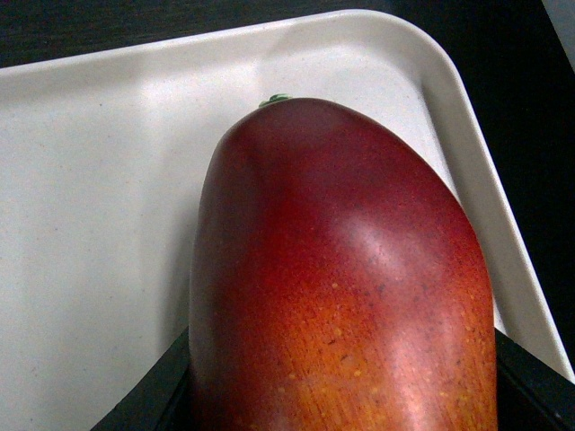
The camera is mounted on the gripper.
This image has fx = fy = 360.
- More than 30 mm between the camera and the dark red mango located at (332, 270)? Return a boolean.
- True
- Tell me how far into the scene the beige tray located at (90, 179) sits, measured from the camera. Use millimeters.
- Approx. 118 mm
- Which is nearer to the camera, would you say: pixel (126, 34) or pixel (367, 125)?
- Pixel (367, 125)
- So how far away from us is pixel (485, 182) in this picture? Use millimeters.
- Approx. 105 mm
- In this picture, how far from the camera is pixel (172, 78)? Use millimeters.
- Approx. 126 mm
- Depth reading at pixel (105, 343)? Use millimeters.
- Approx. 106 mm
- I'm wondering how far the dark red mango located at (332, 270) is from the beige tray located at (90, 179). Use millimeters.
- Approx. 96 mm
